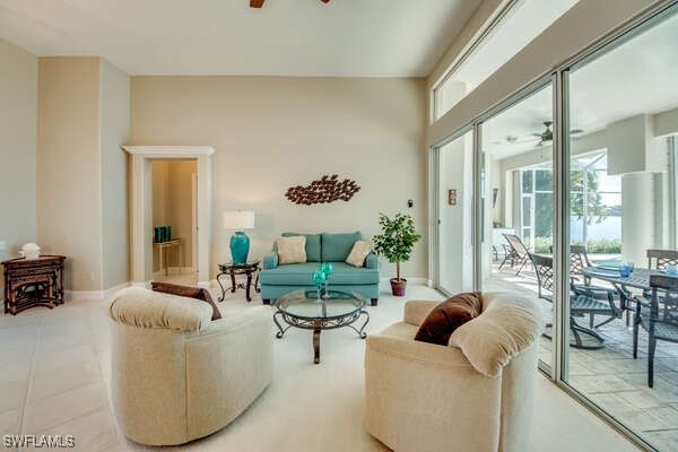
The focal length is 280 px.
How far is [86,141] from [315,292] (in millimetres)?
4190

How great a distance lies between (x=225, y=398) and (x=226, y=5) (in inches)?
152

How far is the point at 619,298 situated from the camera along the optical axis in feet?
7.13

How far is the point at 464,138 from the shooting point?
4672 millimetres

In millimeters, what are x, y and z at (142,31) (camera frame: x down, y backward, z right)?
(-2538, -3686, -2553)

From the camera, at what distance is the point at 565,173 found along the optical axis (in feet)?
6.91

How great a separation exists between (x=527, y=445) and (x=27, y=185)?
20.4 feet

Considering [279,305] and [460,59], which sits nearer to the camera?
[279,305]

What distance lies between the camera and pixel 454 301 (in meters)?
1.69

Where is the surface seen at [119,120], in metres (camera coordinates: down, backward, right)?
(-1.72, -4.61, -3.58)

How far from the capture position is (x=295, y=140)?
4.98 metres

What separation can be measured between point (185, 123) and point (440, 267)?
16.5 feet

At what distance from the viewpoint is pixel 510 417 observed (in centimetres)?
125

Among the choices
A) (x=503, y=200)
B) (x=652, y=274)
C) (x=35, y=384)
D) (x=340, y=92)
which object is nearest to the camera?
(x=652, y=274)

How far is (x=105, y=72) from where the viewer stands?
434 centimetres

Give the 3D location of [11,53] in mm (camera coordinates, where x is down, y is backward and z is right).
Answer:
(-2364, -3883, -4487)

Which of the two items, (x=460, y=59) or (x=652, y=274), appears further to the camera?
(x=460, y=59)

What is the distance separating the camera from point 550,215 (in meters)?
2.31

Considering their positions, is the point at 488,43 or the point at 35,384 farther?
the point at 488,43

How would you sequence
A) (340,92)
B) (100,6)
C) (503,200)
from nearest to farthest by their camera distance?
(100,6), (340,92), (503,200)

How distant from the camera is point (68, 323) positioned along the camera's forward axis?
3373 mm

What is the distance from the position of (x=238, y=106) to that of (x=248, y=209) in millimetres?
1807

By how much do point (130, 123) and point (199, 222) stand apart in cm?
208
